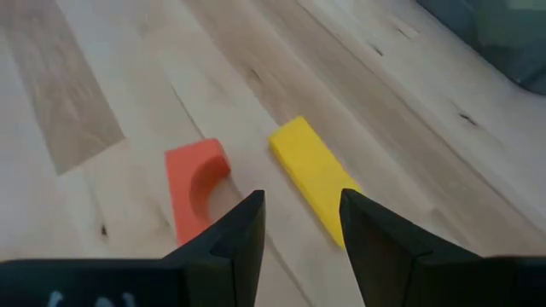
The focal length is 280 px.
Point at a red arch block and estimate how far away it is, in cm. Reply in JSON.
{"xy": [198, 166], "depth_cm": 13.9}
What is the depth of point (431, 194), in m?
0.157
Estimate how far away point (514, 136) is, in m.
0.169
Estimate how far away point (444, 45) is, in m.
0.199
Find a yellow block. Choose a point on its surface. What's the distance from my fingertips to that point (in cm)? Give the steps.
Where the fingertips would meet: at (303, 201), depth: about 10.9 cm
Yellow block: at (319, 176), depth: about 15.0 cm
Ahead = object depth - fingertip depth = 15.0 - 10.9 = 4.1 cm
Right of the fingertips: about 1.3 cm
Down from the fingertips: about -0.7 cm
Distance = sqrt(ahead^2 + right^2 + down^2) = sqrt(4.1^2 + 1.3^2 + (-0.7)^2) = 4.4 cm
